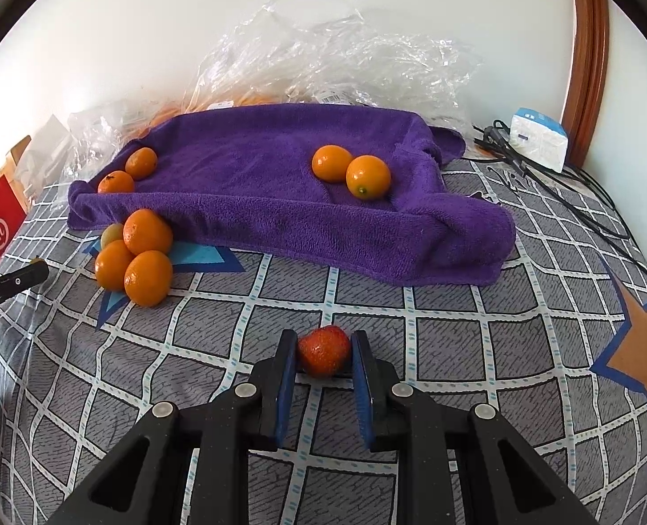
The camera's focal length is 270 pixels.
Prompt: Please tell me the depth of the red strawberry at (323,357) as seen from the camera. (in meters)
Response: 0.102

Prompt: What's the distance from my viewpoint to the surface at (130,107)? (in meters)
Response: 0.322

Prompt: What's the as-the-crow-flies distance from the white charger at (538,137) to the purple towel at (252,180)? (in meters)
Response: 0.361

